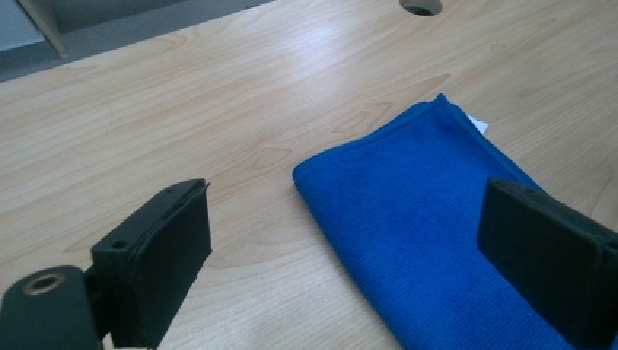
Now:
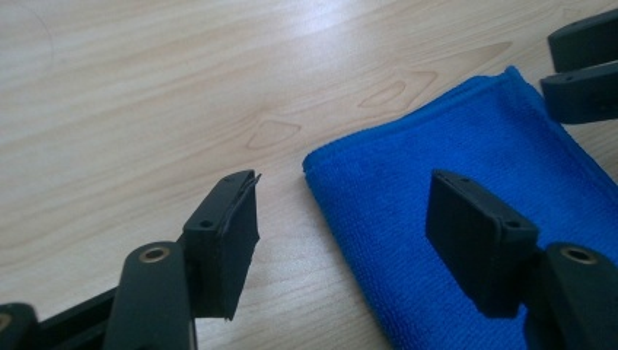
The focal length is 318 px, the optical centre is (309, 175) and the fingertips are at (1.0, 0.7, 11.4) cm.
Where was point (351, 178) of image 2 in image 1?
[324, 180]
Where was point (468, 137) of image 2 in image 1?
[414, 147]
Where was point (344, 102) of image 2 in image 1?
[322, 130]
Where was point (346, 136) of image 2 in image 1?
[322, 151]
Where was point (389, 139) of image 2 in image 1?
[352, 152]
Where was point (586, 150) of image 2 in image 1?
[503, 151]
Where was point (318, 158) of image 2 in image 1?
[301, 169]
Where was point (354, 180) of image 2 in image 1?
[326, 181]
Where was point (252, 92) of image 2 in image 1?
[255, 128]
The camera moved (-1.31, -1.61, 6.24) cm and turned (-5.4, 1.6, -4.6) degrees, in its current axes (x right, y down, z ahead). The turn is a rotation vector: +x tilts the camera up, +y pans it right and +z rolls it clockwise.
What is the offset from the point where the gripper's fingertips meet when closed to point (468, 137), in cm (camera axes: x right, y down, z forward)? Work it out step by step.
Match in image 1: (414, 147)
Lens distortion: small
Without the rotation = (414, 147) rotated by (5.4, -1.6, 4.6) degrees = (408, 125)
Shift in x = 408 − 468 = -60 px
Pixels from centre = 408 − 309 = 99 px
Depth = (focal length × move right − pixels from centre × move ahead) / shift = (318 × (-1.31) − 99 × 6.24) / (-60) = (-416.58 − 617.76) / (-60) = -1034.34 / (-60) = 17.2 cm
Right of the camera = (x − centre x) × depth / focal length = (468 − 309) × 17.2 / 318 = 8.6 cm
Down from the camera = (y − centre y) × depth / focal length = (137 − 175) × 17.2 / 318 = -2.1 cm
From the fingertips = (right, down, depth) − fingertips = (8.6, -2.1, 17.2) − (1.0, 0.7, 11.4) = (7.6, -2.8, 5.8) cm
Is that point where the fingertips would close? no
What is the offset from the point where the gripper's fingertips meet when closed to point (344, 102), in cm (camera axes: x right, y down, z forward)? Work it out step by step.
Match in image 1: (322, 130)
Lens distortion: small
Without the rotation = (322, 130) rotated by (5.4, -1.6, 4.6) degrees = (318, 100)
Shift in x = 318 − 344 = -26 px
Pixels from centre = 318 − 309 = 9 px
Depth = (focal length × move right − pixels from centre × move ahead) / shift = (318 × (-1.31) − 9 × 6.24) / (-26) = (-416.58 − 56.16) / (-26) = -472.74 / (-26) = 18.2 cm
Right of the camera = (x − centre x) × depth / focal length = (344 − 309) × 18.2 / 318 = 2.0 cm
Down from the camera = (y − centre y) × depth / focal length = (102 − 175) × 18.2 / 318 = -4.2 cm
From the fingertips = (right, down, depth) − fingertips = (2.0, -4.2, 18.2) − (1.0, 0.7, 11.4) = (1.0, -4.9, 6.8) cm
Is that point where the fingertips would close? no
